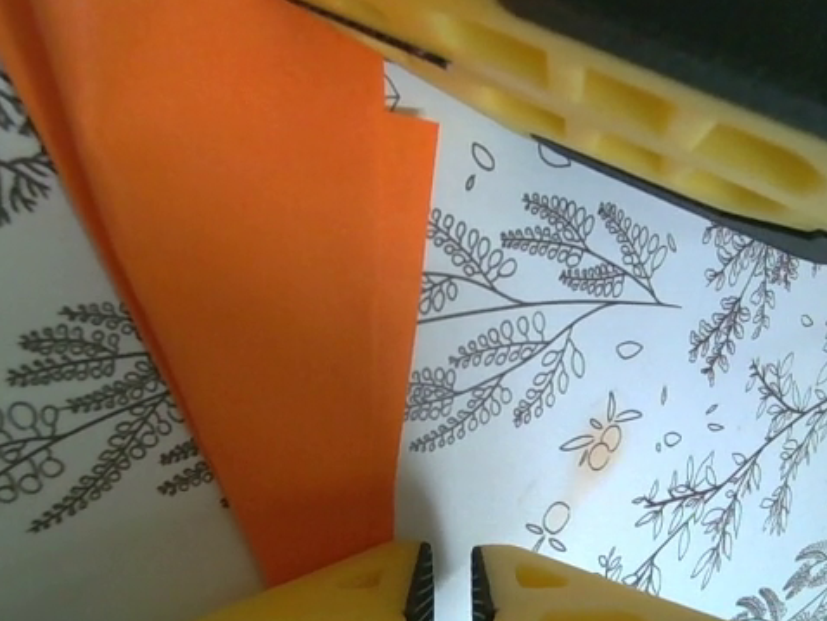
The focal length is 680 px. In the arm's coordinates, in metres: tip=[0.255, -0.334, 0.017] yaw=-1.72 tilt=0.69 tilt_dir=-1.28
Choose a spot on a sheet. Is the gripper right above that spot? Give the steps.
Sheet: pixel (260, 256)
Going straight down, the gripper lands at: (435, 561)
Offset right in the image ≈ -0.024 m
Offset up in the image ≈ 0.045 m
Image right, in the arm's axes = (cos(yaw), sin(yaw)) = (cos(-1.72), sin(-1.72)) = (-0.149, -0.989)
Image up, in the arm's axes = (-sin(yaw), cos(yaw)) = (0.989, -0.149)
Move = offset right · image right + offset up · image up = -0.024 · (-0.149, -0.989) + 0.045 · (0.989, -0.149) = (0.048, 0.017) m
Target = tip + move = (0.255, -0.334) + (0.048, 0.017) = (0.303, -0.317) m
Distance to move = √(0.048² + 0.017²) = 0.051 m
Lined up (within 0.02 m)? 0.051 ≥ 0.02, so no
